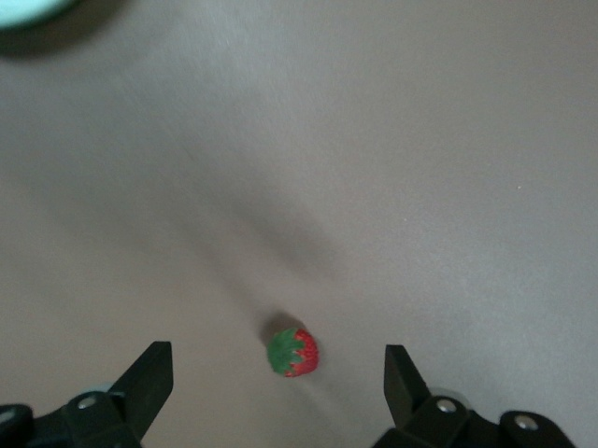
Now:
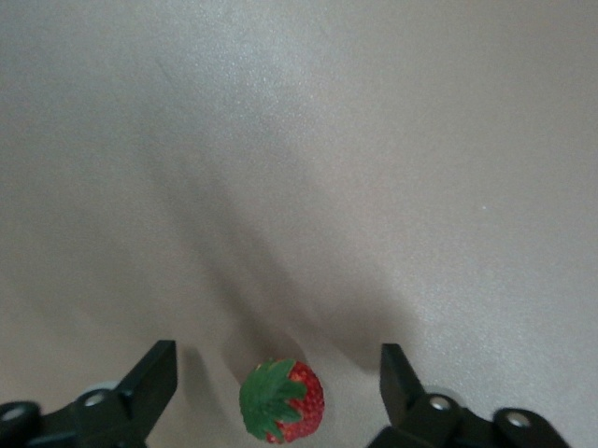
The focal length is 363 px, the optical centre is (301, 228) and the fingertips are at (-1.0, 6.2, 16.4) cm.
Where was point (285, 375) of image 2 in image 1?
[292, 337]
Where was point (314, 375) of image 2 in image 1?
[310, 335]
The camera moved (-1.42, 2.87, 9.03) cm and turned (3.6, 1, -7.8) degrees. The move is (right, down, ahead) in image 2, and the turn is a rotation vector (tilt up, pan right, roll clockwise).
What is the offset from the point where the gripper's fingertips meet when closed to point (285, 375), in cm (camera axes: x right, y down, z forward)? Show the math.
Same point in image 1: (292, 337)
Lens distortion: small, but the shift is too small to rely on once the turn is undone
Depth by eye ≈ 13.8 cm
Right of the camera = (x - centre x) × depth / focal length = (285 - 301) × 13.8 / 363 = -0.6 cm
Down from the camera = (y - centre y) × depth / focal length = (375 - 228) × 13.8 / 363 = 5.6 cm
From the fingertips = (right, down, depth) - fingertips = (-0.6, 5.6, 13.8) - (-1.0, 6.2, 16.4) = (0.4, -0.6, -2.6) cm
Between the fingers? maybe
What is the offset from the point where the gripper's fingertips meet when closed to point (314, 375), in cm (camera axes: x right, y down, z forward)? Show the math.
Same point in image 1: (310, 335)
Lens distortion: small
Corrected for the turn = (310, 335) rotated by (-3.6, -1, 7.8) degrees = (287, 360)
Disparity in x = 287 - 314 = -27 px
Pixels from centre = 287 - 301 = -14 px
Depth = (focal length × move right - pixels from centre × move ahead) / disparity = (363 × (-1.42) - (-14) × 9.03) / (-27) = (-515.46 - (-126.42)) / (-27) = -389.04 / (-27) = 14.4 cm
Right of the camera = (x - centre x) × depth / focal length = (314 - 301) × 14.4 / 363 = 0.5 cm
Down from the camera = (y - centre y) × depth / focal length = (375 - 228) × 14.4 / 363 = 5.8 cm
From the fingertips = (right, down, depth) - fingertips = (0.5, 5.8, 14.4) - (-1.0, 6.2, 16.4) = (1.5, -0.4, -2.0) cm
Between the fingers? yes
